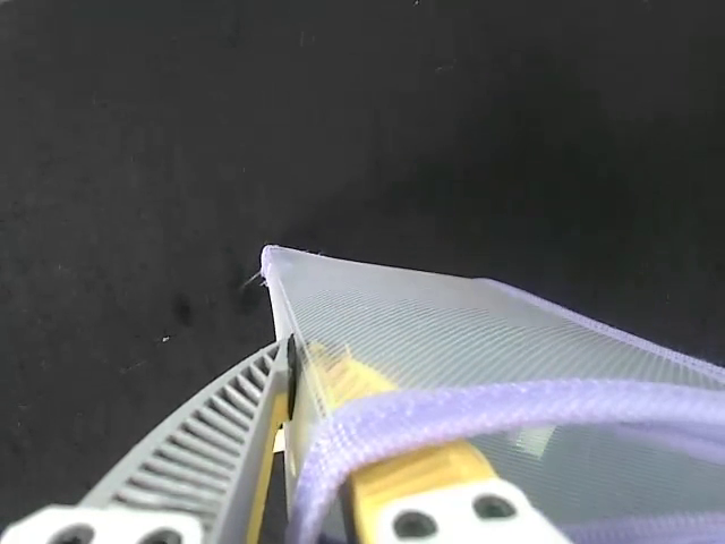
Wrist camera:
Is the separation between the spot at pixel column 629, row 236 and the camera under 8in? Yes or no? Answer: no
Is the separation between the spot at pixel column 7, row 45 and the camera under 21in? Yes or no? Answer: yes
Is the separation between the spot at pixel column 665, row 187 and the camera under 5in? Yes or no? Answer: no
